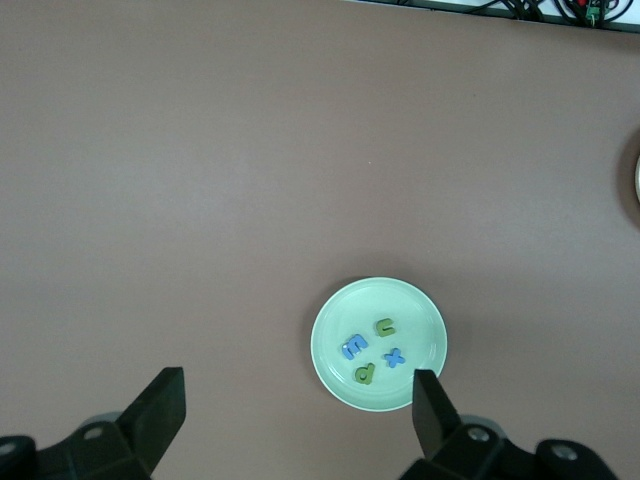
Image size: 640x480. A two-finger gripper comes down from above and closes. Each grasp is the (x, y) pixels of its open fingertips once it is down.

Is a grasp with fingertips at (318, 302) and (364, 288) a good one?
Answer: No

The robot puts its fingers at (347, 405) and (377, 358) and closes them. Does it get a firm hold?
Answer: Yes

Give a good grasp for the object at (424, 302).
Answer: [[322, 281], [360, 309]]

